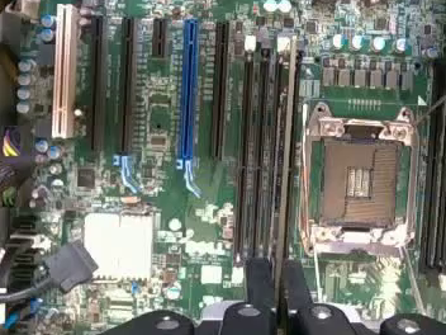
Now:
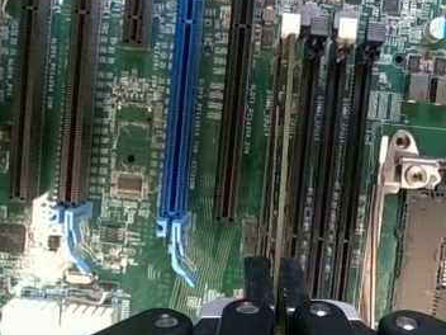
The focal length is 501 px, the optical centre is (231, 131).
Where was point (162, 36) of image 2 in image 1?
[175, 51]
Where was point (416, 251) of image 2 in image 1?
[332, 175]
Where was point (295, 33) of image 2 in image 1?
[253, 47]
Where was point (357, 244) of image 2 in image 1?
[297, 172]
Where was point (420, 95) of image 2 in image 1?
[329, 81]
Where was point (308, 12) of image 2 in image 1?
[261, 34]
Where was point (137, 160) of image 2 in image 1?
[162, 126]
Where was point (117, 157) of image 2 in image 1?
[150, 125]
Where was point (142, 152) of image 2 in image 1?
[165, 122]
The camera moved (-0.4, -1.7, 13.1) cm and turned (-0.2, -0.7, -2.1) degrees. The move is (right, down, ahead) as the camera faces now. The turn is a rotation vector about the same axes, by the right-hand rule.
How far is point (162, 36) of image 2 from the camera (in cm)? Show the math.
Same point in image 1: (175, 51)
Lens distortion: small
Without the rotation = (175, 51) rotated by (0.2, 0.7, 2.1) degrees = (184, 47)
Shift in x = 184 − 162 = 22 px
Pixels from centre = 184 − 231 = -47 px
Depth = (focal length × move right − pixels from centre × move ahead) ÷ shift = (501 × (-0.4) − (-47) × 13.1) ÷ 22 = (-200.4 − (-615.7)) ÷ 22 = 415.3 ÷ 22 = 18.9 cm
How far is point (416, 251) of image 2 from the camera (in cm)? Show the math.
Same point in image 1: (332, 175)
Lens distortion: small
Without the rotation = (332, 175) rotated by (0.2, 0.7, 2.1) degrees = (337, 177)
Shift in x = 337 − 416 = -79 px
Pixels from centre = 337 − 231 = 106 px
Depth = (focal length × move right − pixels from centre × move ahead) ÷ shift = (501 × (-0.4) − 106 × 13.1) ÷ (-79) = (-200.4 − 1388.6) ÷ (-79) = -1589 ÷ (-79) = 20.1 cm
